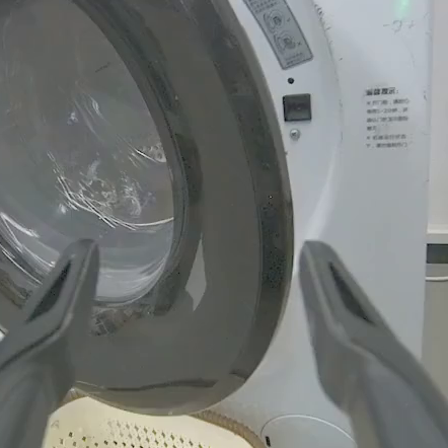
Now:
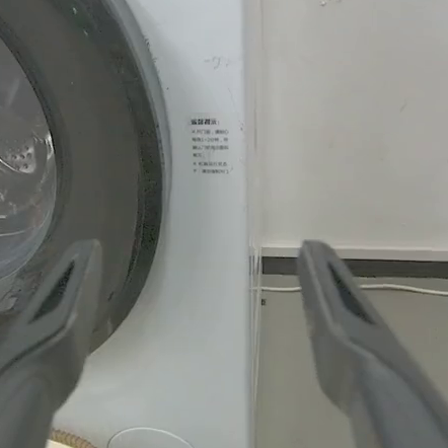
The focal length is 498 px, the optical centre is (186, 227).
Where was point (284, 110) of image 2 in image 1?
[432, 83]
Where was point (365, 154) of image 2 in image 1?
out of view
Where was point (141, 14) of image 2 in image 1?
out of view
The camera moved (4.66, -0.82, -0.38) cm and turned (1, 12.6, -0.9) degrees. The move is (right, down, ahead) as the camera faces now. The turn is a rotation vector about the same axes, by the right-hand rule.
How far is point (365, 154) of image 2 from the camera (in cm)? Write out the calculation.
Match in image 1: out of view, so can't triangulate
Estimated depth ≈ 92.2 cm
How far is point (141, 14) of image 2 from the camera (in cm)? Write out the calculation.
Match in image 1: out of view, so can't triangulate
Estimated depth ≈ 36.1 cm
